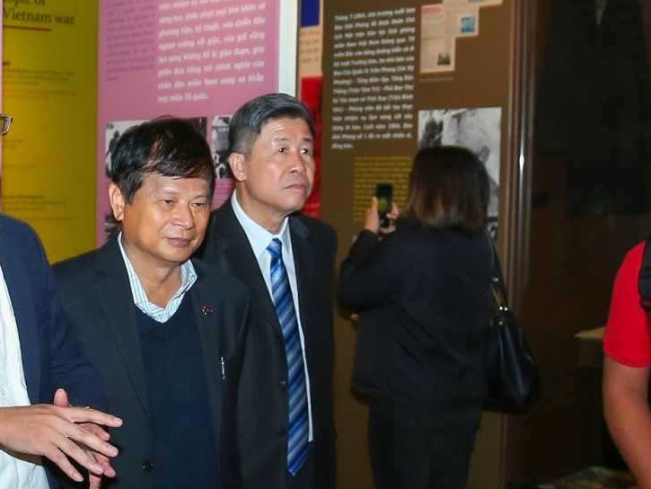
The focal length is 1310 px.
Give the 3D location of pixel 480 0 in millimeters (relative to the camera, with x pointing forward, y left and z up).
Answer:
(5510, -621, 985)

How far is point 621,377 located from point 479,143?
2.22 metres

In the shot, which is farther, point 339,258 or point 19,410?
point 339,258

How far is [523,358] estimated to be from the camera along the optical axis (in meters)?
5.05

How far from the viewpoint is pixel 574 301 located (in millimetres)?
5702

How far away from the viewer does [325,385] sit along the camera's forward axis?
366cm

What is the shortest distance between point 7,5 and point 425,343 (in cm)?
576

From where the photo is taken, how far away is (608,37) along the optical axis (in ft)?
18.5

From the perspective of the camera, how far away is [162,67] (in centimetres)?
359

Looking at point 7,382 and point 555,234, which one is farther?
point 555,234

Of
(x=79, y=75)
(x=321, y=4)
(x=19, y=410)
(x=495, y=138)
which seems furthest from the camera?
(x=79, y=75)

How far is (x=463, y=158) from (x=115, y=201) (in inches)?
92.8

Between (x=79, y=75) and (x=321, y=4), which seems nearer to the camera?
(x=321, y=4)

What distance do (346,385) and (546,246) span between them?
1130 mm

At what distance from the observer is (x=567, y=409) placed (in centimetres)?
570

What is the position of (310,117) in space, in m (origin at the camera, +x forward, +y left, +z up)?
(3.43, 0.04, 0.33)

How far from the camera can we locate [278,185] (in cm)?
340

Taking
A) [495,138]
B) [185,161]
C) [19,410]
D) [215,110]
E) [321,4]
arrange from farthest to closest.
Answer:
[321,4] > [495,138] > [215,110] > [185,161] > [19,410]

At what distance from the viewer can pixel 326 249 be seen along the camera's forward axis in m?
4.10

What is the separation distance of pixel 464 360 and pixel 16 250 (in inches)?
113

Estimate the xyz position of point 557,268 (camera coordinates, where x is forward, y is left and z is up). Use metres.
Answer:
(5.64, -0.96, -0.11)

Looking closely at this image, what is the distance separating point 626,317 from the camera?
3387 millimetres

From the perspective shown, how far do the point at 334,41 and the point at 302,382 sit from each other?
2959mm
